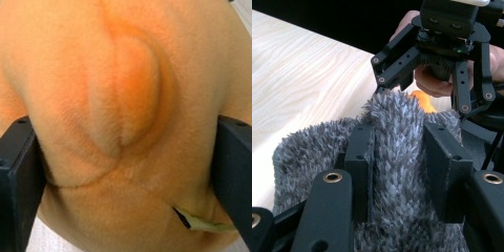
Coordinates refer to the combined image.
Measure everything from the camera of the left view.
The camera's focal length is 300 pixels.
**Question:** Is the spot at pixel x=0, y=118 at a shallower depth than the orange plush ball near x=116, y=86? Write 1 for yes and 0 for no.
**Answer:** 0

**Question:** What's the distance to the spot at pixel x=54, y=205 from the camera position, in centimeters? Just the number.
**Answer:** 8.8

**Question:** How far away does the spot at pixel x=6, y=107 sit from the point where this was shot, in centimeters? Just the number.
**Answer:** 9.3

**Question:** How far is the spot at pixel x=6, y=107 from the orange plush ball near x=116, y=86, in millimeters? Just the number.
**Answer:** 43

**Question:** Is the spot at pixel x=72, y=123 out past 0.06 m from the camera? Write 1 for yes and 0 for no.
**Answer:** 1

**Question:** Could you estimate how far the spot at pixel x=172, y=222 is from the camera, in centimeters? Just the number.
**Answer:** 8.8

